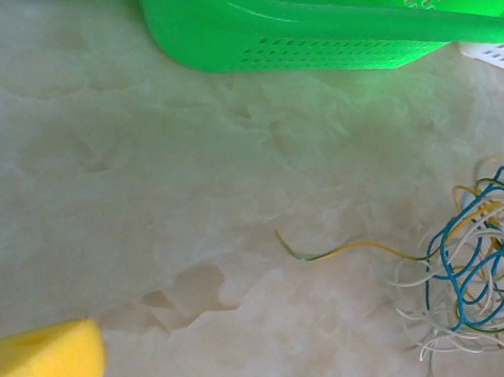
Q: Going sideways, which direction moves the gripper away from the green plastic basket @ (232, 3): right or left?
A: right
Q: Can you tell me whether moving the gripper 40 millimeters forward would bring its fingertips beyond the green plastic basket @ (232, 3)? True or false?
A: False.
